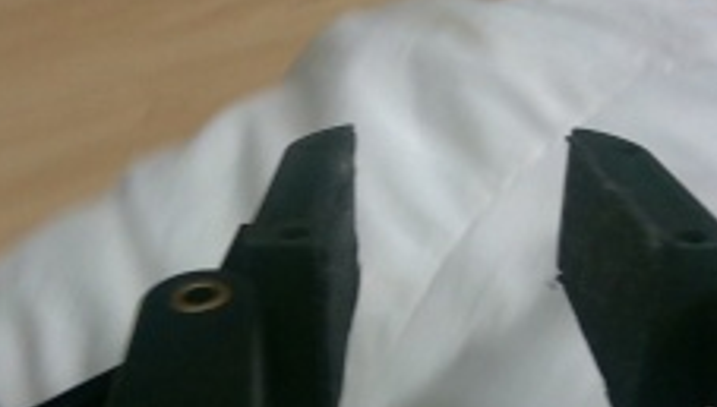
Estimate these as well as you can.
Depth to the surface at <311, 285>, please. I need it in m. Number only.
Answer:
0.075
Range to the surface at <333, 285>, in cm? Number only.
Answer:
7.9
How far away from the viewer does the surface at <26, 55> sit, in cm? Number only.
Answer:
32.5
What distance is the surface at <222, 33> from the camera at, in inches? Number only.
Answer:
14.0
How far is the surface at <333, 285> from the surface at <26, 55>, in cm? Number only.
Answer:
29.9
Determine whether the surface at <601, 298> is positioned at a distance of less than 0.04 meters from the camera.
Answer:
No.
